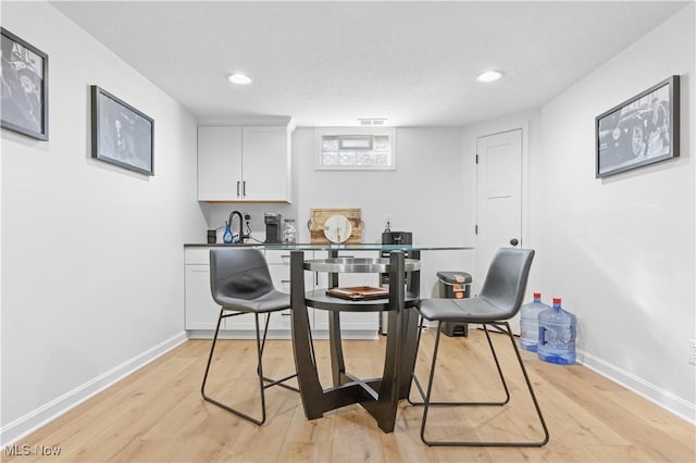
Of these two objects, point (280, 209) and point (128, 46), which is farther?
point (280, 209)

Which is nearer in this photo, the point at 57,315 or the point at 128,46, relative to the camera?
the point at 57,315

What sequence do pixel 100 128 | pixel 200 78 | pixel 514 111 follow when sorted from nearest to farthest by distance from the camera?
1. pixel 100 128
2. pixel 200 78
3. pixel 514 111

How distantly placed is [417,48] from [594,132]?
153cm

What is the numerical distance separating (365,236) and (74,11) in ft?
10.5

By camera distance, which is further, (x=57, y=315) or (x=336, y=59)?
(x=336, y=59)

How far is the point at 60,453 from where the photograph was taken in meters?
1.66

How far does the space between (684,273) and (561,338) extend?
3.82 feet

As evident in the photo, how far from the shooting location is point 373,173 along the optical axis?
4.41 metres

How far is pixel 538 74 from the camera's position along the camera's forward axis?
2895 millimetres

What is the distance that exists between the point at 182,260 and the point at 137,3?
2.23m

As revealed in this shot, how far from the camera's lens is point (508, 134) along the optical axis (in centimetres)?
396

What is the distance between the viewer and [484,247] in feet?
13.5

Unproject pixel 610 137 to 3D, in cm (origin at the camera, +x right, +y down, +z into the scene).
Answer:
(186, -67, 259)

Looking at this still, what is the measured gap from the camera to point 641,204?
2338 mm

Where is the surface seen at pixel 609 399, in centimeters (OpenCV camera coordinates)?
(160, 103, 224)

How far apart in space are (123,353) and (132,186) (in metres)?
1.22

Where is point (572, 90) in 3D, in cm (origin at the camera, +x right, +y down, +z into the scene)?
(192, -120, 312)

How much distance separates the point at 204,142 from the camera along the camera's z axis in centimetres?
401

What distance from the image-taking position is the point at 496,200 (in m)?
4.05

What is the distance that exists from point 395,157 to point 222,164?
6.54ft

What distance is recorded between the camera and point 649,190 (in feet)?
7.45

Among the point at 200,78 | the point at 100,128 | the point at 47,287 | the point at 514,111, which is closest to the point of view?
the point at 47,287
